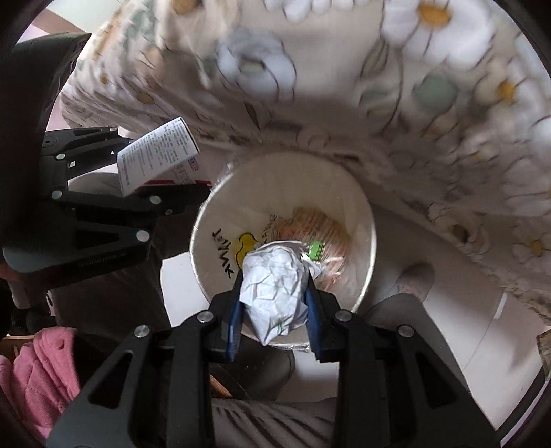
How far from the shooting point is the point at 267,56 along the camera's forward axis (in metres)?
0.076

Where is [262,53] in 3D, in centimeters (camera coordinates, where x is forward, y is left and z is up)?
(7.6, 0.5, 8.2)

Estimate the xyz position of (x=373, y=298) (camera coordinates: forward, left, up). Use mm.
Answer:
(442, -239, -173)

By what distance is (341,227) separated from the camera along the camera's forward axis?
46.9cm

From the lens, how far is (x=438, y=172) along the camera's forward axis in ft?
0.272

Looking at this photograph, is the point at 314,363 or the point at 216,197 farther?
the point at 314,363

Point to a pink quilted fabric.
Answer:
(38, 372)

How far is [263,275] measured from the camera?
0.300 ft

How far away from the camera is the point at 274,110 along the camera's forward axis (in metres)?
0.115

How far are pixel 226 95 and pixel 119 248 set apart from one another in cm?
11.2

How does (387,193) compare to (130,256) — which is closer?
(130,256)

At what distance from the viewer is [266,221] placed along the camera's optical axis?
0.433 metres

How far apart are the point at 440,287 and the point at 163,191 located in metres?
0.564

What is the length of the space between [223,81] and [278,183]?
0.233m

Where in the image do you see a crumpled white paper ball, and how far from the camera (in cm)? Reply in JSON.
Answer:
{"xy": [274, 289], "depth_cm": 8.7}

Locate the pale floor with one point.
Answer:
(465,327)

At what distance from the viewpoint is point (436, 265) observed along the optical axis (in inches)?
15.28

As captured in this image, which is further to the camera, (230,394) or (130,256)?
(230,394)

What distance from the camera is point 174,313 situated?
2.206 feet

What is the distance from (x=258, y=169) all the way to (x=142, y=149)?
0.622 feet

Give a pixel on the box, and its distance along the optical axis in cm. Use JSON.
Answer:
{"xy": [155, 159], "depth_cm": 11.1}
